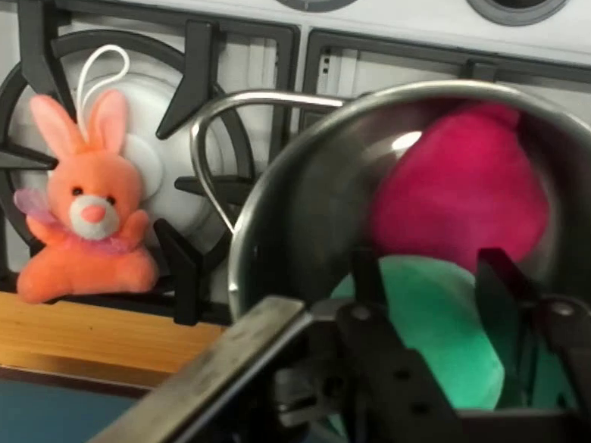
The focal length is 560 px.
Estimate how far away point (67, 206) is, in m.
0.222
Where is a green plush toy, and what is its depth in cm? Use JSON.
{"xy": [429, 286], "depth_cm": 14.8}
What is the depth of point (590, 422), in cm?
8.3
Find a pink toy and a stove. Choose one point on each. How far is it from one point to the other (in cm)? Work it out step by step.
Pink toy: at (90, 223), depth ≈ 22.0 cm
Stove: at (336, 26), depth ≈ 22.9 cm
Difference across the image ≈ 12.6 cm
Depth difference = 22.9 - 22.0 = 0.9 cm
Total distance = sqrt(difference across the image^2 + depth difference^2) = sqrt(12.6^2 + 0.9^2) = 12.6 cm
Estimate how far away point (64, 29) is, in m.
0.239
